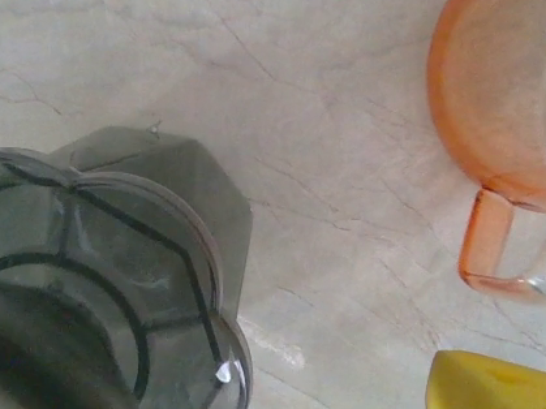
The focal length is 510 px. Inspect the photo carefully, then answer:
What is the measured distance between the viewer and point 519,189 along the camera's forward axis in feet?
0.582

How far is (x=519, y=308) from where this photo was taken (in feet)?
0.731

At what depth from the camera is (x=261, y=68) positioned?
0.198 m

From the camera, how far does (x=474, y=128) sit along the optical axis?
0.190 m

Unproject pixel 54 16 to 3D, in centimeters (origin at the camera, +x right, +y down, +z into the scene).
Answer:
(-8.6, -7.4, 19.2)

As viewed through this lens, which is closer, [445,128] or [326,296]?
[445,128]

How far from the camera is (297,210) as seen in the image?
21.2cm

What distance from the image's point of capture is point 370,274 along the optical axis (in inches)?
8.60

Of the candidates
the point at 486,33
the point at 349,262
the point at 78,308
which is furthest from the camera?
the point at 349,262

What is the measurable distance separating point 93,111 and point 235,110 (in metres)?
0.058

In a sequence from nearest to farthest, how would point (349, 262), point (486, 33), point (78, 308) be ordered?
point (78, 308)
point (486, 33)
point (349, 262)

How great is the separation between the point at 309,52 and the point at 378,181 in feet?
0.190

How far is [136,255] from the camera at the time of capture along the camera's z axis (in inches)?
4.40

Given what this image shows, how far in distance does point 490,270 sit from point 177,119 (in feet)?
0.406

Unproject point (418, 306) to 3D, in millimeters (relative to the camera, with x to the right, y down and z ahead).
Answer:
(60, 43, 222)

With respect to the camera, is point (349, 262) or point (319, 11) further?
point (349, 262)

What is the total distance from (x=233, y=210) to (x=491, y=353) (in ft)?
0.411

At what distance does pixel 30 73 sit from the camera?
197mm

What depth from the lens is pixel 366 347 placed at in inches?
8.90

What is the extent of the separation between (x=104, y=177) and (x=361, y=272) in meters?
0.135

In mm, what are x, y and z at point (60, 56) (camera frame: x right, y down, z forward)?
(-85, -59, 196)

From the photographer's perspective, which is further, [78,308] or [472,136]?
[472,136]

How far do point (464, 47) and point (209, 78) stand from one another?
0.308ft
